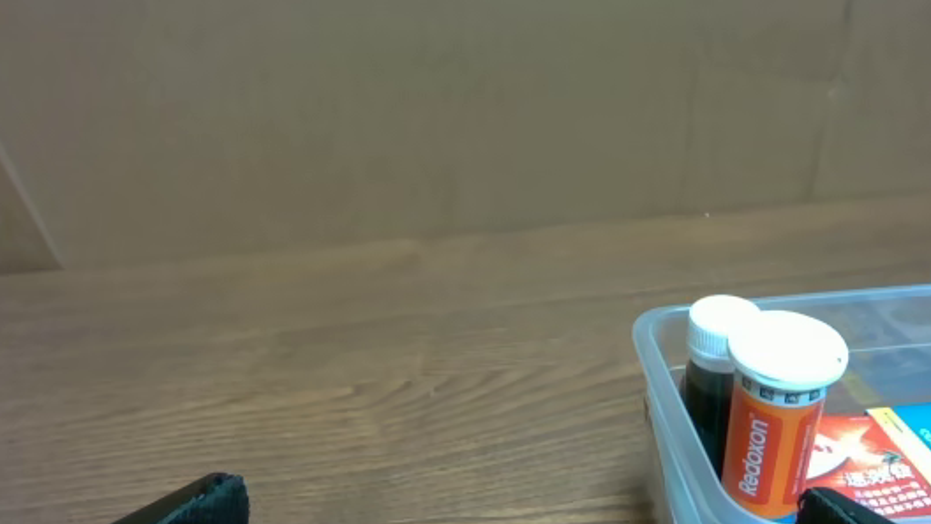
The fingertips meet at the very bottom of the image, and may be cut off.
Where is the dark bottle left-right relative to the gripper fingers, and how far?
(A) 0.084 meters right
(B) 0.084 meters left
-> (A)
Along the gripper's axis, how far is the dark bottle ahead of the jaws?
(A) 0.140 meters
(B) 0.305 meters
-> (A)
